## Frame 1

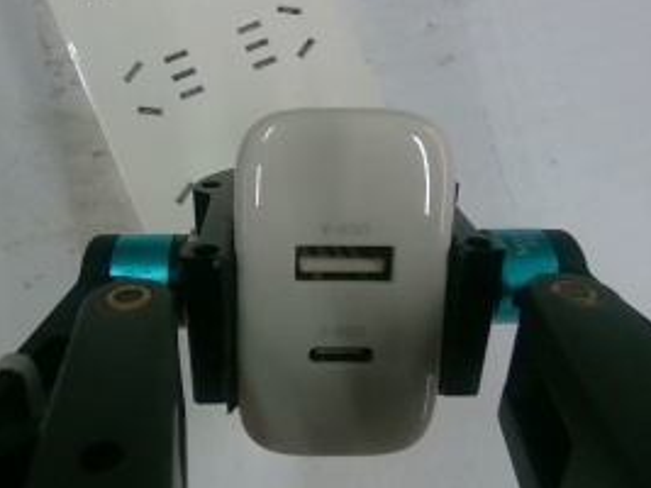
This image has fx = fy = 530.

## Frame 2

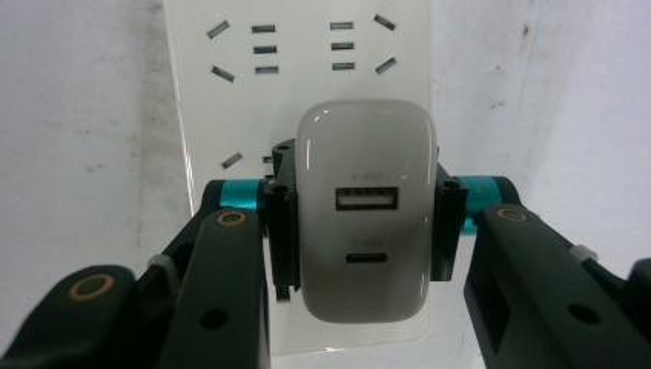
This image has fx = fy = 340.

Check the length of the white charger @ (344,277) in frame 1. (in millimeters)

60

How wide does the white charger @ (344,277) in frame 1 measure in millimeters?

35

